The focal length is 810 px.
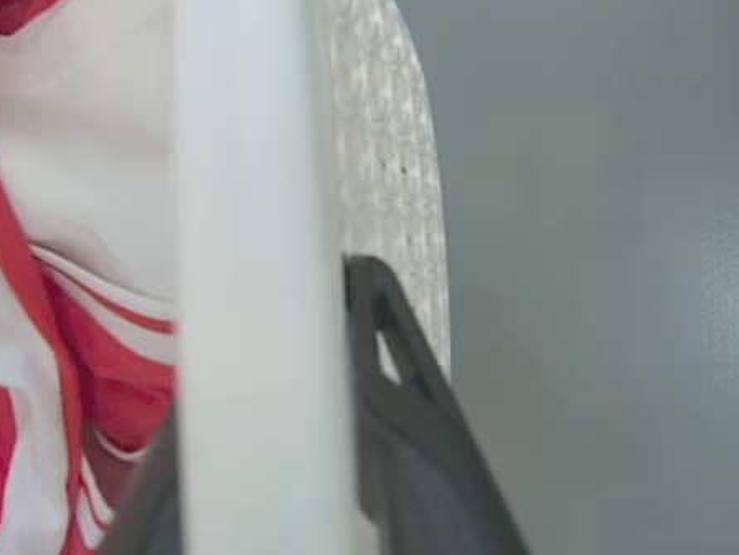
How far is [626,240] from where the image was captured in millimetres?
204

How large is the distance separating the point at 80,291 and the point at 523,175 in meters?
0.11

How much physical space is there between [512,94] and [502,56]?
10mm

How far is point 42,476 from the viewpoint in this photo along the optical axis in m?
0.18

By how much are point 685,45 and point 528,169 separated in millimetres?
46

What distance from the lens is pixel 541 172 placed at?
207 millimetres

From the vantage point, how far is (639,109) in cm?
20.0

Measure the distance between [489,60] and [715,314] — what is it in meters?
0.08

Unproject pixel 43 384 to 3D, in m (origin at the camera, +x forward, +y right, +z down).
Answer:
(0.168, -0.069, 0.023)

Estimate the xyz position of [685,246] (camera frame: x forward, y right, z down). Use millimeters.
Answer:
(202, 76, -8)

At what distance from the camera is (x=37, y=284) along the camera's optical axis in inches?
6.34

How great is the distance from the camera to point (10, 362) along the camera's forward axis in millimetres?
164

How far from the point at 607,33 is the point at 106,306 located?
0.14 metres

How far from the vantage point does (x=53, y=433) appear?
17.3 cm

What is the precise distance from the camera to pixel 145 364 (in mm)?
174

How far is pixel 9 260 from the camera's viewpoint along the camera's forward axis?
157 mm

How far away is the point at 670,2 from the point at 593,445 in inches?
4.35

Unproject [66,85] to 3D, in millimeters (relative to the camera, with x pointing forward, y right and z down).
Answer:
(158, -62, -40)
